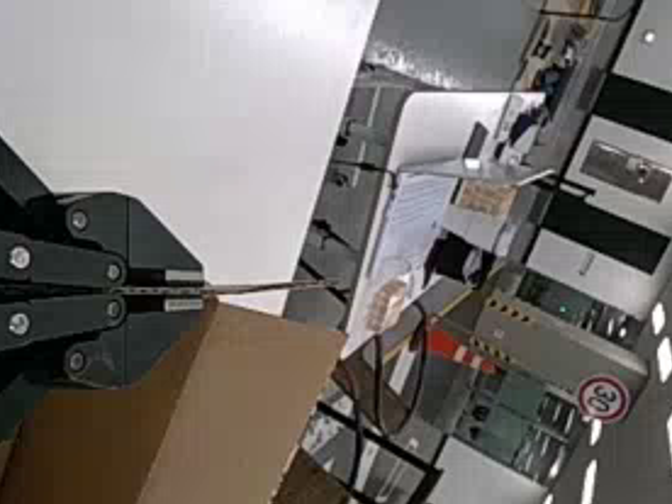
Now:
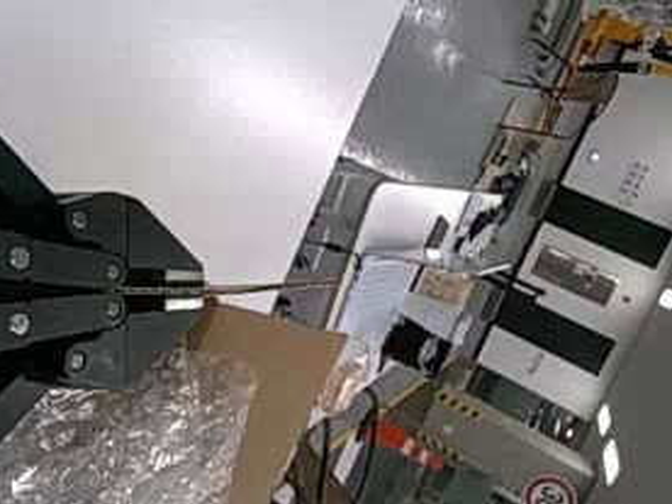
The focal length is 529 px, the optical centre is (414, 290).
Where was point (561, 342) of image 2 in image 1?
[612, 241]
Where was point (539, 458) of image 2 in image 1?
[591, 359]
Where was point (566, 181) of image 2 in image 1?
[616, 68]
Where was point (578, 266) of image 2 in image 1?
[630, 161]
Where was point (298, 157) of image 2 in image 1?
[312, 80]
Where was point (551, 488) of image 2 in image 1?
[603, 387]
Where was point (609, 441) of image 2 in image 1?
[663, 340]
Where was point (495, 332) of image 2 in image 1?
[544, 235]
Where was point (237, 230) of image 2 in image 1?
[257, 165]
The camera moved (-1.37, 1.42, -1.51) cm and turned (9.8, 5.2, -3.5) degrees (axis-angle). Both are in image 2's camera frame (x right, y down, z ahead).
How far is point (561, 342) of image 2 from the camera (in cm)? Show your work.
Match in image 1: (612, 241)
Lens distortion: small
Without the rotation = (612, 241) rotated by (-9.8, -5.2, 3.5) degrees = (559, 342)
Parallax in x = 559 - 561 = -2 px, too small to triangulate
Estimated depth ~ 974.2 cm
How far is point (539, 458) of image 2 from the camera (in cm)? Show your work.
Match in image 1: (591, 359)
Lens distortion: small
Without the rotation = (591, 359) rotated by (-9.8, -5.2, 3.5) degrees = (537, 461)
Parallax in y = 461 - 458 = 3 px, too small to triangulate
Estimated depth ~ 753.8 cm
